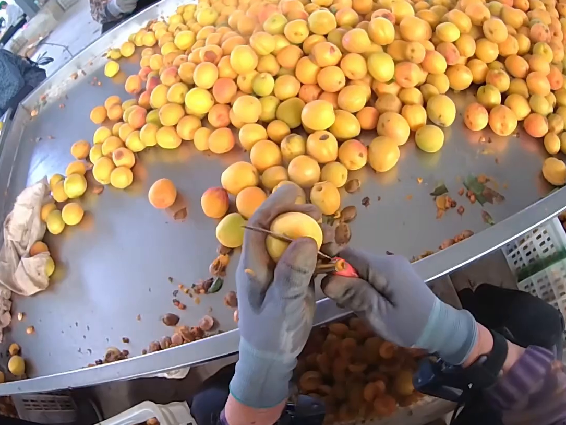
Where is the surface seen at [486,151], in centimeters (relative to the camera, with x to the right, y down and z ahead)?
(30.7, -9.6, 40.7)

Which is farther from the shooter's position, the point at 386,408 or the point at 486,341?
the point at 386,408

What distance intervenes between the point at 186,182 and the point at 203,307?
0.226 metres

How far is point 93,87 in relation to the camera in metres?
0.784

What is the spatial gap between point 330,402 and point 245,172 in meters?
0.481

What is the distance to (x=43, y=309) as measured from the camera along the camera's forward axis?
0.505 meters

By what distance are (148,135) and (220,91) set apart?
15.8 cm

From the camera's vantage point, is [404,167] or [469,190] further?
[404,167]

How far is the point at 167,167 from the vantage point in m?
0.575

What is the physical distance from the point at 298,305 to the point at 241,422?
0.126 meters

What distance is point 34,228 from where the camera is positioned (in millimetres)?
543

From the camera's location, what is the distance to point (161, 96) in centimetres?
56.1

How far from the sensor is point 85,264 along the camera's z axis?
51.7cm

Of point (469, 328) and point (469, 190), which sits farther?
point (469, 190)

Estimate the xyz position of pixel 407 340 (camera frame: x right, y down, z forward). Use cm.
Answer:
(10.3, 10.3, 23.3)

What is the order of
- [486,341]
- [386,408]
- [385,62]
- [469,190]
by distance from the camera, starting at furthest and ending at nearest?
[386,408], [385,62], [469,190], [486,341]

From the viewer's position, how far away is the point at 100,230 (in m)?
0.539

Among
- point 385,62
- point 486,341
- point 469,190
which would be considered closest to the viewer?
point 486,341

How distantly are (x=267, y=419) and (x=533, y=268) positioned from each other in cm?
69.6

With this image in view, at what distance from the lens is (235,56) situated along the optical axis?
0.466 m

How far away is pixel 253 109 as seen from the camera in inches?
18.21

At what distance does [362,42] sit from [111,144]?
0.507 m

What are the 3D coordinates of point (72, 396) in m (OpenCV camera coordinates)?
(-0.726, 0.622, 0.790)
